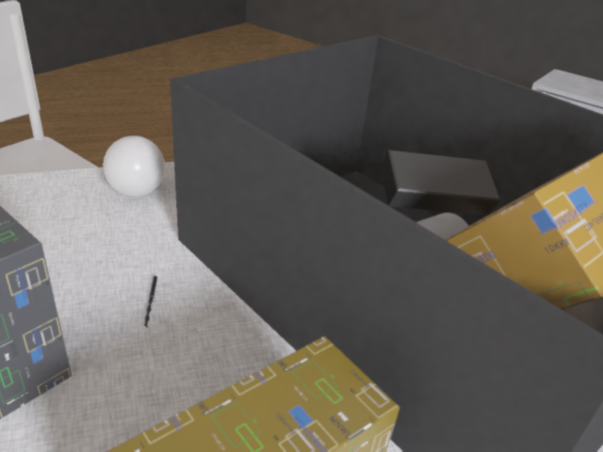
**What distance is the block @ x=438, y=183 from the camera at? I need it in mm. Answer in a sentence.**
The range from the camera to the block @ x=438, y=183 is 423 mm.

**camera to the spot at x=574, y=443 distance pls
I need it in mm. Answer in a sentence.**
The distance from the camera to the spot at x=574, y=443 is 281 mm.

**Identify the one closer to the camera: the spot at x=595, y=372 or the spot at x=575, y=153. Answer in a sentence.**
Of the two, the spot at x=595, y=372 and the spot at x=575, y=153, the one nearest the camera is the spot at x=595, y=372.

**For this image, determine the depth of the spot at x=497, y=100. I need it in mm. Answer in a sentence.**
The range from the camera to the spot at x=497, y=100 is 533 mm.

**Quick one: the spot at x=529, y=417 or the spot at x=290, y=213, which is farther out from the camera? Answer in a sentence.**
In this photo, of the spot at x=290, y=213 and the spot at x=529, y=417, the more distant one is the spot at x=290, y=213.

